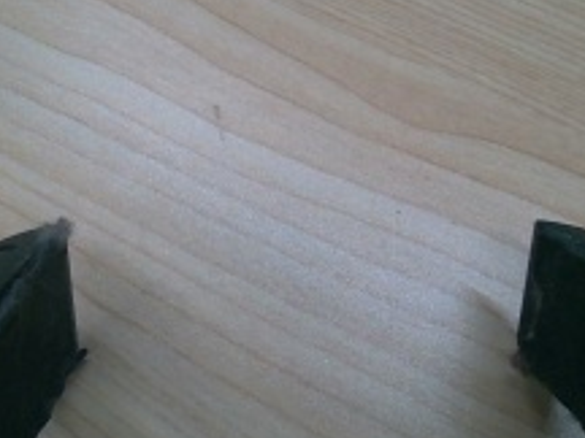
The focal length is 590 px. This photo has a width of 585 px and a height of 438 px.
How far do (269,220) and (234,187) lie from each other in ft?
0.043

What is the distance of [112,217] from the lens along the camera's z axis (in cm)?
14.8

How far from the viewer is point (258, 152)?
0.524 feet

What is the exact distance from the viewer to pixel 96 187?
0.151 metres

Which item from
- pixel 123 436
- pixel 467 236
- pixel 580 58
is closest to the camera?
pixel 123 436

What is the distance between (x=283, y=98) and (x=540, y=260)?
0.092 metres

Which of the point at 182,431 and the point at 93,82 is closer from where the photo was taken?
the point at 182,431

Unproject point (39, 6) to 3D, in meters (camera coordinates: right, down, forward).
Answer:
(-0.080, -0.067, 0.179)

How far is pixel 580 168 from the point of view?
164mm

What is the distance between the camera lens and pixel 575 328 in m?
0.090

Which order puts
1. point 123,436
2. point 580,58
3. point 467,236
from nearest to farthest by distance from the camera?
point 123,436 → point 467,236 → point 580,58

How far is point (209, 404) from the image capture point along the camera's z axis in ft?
0.424

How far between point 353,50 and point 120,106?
0.071 meters

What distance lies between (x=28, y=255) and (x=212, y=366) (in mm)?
61

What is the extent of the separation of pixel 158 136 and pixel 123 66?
0.091 ft

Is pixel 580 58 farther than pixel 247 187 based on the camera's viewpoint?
Yes

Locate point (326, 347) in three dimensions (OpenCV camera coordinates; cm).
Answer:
(0.7, 3.0, 13.7)

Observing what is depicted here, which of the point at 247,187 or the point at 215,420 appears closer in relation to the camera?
the point at 215,420

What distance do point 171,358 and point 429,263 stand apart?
66 millimetres

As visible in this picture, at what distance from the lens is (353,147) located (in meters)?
0.162

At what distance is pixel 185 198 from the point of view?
15.2cm

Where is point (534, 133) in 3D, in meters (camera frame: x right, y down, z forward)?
(0.067, -0.024, 0.169)

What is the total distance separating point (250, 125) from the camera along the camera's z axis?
16.4cm
